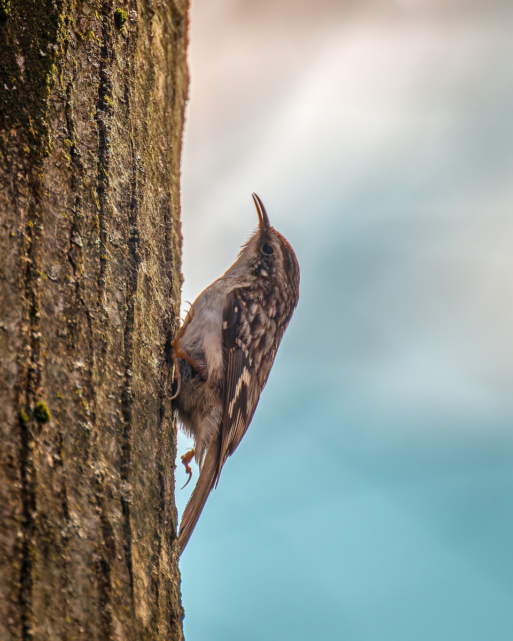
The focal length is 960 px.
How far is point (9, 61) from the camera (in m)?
0.202
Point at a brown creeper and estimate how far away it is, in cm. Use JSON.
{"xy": [230, 355], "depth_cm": 31.7}
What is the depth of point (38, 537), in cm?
18.4
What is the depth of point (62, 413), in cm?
19.5
